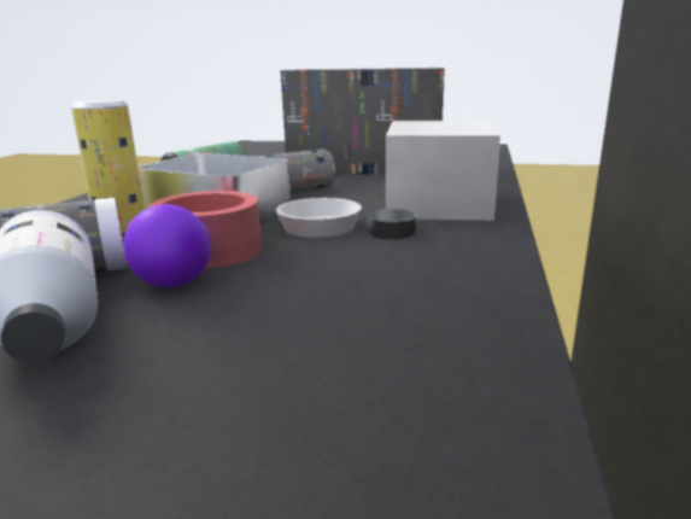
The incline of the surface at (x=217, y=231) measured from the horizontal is 90°.
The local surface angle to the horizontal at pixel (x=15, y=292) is 38°.
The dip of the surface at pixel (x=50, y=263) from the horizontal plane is 40°.
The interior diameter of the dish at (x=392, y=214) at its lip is 4.9 cm.
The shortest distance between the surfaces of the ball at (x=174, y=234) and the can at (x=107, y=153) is 13.5 cm.
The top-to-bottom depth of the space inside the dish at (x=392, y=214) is 1.6 cm.
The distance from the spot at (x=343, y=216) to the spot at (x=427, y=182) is 11.2 cm.
